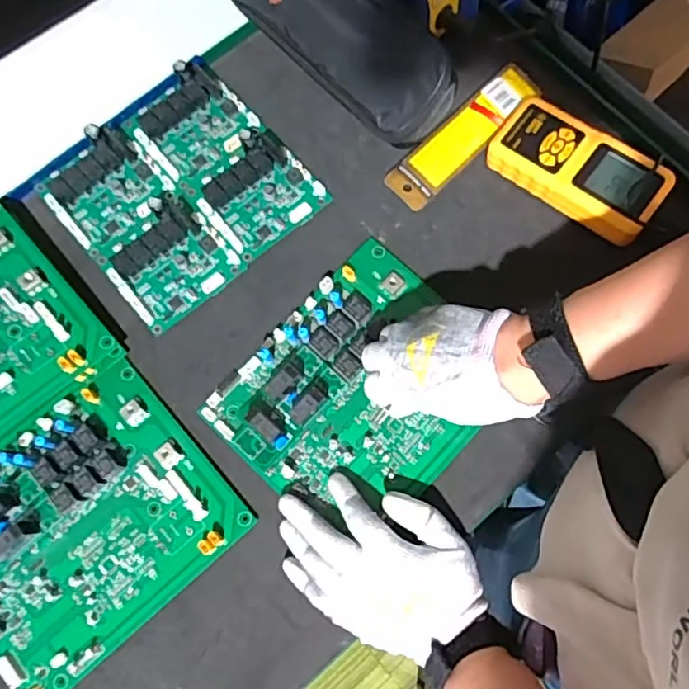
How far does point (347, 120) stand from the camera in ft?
1.721

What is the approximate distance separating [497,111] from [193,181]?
0.274 metres

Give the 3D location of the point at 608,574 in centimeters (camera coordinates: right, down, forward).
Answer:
(15.3, 13.3, 32.9)

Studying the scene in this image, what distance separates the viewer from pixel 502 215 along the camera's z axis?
49.6 centimetres

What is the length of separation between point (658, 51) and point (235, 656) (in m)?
0.675

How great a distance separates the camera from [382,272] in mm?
492

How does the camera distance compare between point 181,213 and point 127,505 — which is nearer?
point 127,505

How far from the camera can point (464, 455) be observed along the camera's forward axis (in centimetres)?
45.4

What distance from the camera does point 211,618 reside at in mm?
435

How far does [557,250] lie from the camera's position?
49.0cm

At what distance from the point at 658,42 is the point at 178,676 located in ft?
2.365

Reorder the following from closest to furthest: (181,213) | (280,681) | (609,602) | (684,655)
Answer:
(684,655), (609,602), (280,681), (181,213)

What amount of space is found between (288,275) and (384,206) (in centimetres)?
10.1

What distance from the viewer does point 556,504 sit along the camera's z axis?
0.397 metres

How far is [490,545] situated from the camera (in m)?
0.528

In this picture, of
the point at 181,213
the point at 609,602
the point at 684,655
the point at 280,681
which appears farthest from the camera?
the point at 181,213

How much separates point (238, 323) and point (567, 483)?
0.930ft

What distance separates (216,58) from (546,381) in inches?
16.86

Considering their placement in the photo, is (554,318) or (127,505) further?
(127,505)

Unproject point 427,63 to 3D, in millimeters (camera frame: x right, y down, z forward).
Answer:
(65, -216, 459)

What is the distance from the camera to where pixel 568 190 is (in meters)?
0.474

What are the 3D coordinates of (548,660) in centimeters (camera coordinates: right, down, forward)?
(13.9, 21.6, 38.9)

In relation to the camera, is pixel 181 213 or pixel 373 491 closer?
pixel 373 491
